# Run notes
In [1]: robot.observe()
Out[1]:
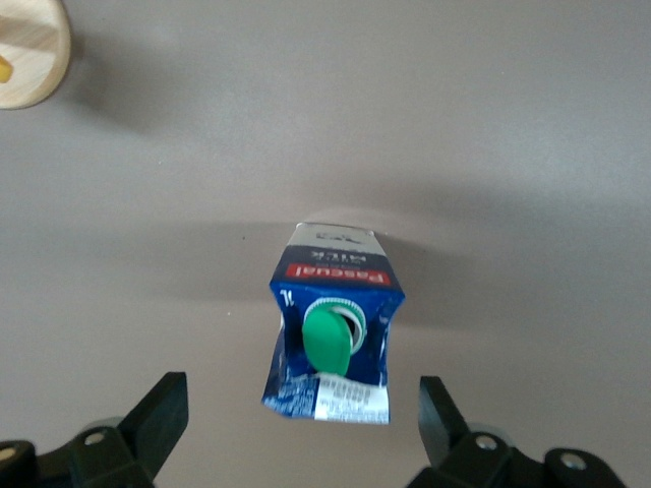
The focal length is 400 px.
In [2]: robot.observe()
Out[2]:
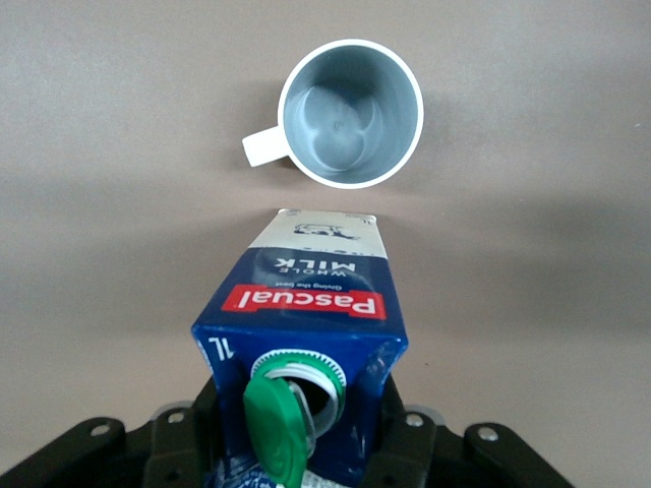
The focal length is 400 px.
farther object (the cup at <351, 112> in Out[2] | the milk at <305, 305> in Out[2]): the cup
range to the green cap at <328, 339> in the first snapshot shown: 0.187 m
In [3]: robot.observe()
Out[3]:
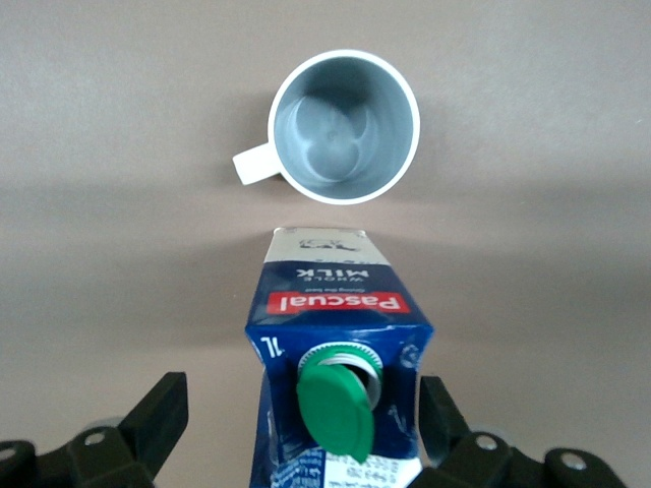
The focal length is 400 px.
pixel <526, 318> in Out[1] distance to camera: 0.407 m
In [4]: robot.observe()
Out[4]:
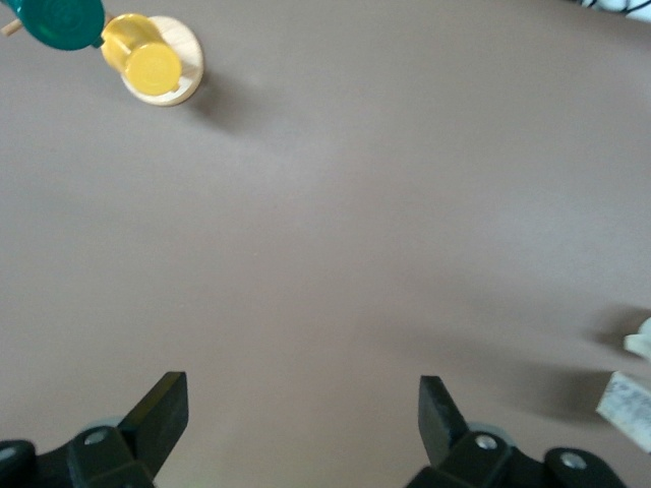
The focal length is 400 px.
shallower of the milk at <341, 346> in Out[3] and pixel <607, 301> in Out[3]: the milk at <341, 346> in Out[3]
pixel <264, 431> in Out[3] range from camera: 0.155 m
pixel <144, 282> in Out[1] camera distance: 0.399 m
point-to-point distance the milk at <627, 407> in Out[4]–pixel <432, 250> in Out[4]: 0.356 m
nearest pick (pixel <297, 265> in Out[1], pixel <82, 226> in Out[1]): pixel <297, 265> in Out[1]
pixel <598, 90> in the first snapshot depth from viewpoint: 0.356 m
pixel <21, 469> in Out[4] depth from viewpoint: 0.094 m
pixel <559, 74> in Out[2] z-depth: 0.313 m
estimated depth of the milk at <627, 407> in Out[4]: 0.567 m
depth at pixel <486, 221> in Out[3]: 0.330 m
